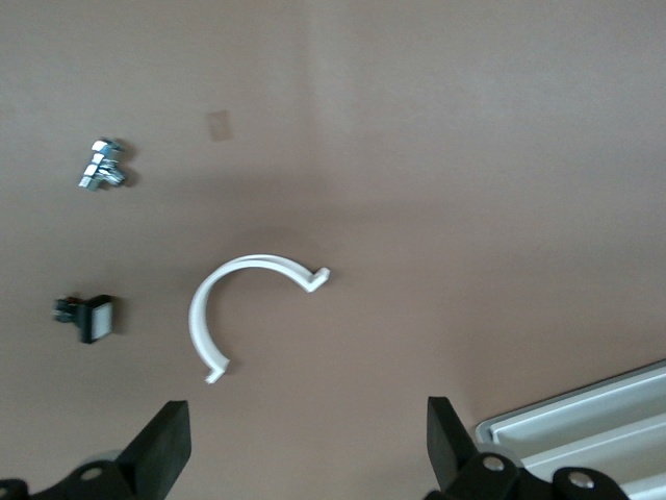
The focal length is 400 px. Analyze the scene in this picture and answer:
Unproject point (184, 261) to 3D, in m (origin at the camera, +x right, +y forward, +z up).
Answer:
(-0.175, 0.466, -0.009)

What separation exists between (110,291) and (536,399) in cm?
54.2

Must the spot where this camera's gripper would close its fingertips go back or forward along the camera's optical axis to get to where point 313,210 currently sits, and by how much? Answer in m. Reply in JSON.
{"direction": "forward", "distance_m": 0.281}

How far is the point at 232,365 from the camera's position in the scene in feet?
1.649

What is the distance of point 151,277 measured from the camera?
472 mm

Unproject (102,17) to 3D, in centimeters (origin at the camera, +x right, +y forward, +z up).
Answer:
(-23.1, 39.4, 23.4)

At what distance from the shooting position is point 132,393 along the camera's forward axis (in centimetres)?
51.8

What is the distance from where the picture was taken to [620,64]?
39.5cm

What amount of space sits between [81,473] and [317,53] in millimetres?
395

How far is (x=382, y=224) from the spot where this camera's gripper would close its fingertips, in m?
0.305

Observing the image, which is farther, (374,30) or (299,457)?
(299,457)

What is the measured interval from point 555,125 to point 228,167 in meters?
0.345

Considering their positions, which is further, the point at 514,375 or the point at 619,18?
the point at 514,375

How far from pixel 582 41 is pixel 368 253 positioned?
298mm

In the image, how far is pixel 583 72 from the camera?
398 mm

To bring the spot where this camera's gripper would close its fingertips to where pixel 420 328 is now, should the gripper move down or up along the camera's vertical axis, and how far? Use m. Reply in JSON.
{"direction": "down", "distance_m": 0.026}

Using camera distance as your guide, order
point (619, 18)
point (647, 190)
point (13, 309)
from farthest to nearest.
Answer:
point (13, 309) → point (647, 190) → point (619, 18)

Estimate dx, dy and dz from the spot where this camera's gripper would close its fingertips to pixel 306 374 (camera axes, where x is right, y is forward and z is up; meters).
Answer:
(-0.027, 0.340, -0.088)

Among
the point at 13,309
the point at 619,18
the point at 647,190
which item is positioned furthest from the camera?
the point at 13,309

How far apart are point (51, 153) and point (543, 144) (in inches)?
20.71

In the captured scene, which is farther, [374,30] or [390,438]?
[390,438]

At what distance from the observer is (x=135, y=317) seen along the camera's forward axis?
487 mm

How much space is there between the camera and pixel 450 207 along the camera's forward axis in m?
0.440

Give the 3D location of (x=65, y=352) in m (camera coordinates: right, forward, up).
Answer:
(-0.342, 0.503, -0.123)

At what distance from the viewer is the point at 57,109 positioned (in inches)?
16.55

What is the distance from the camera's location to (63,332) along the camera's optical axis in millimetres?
496

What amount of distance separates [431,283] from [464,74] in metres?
0.224
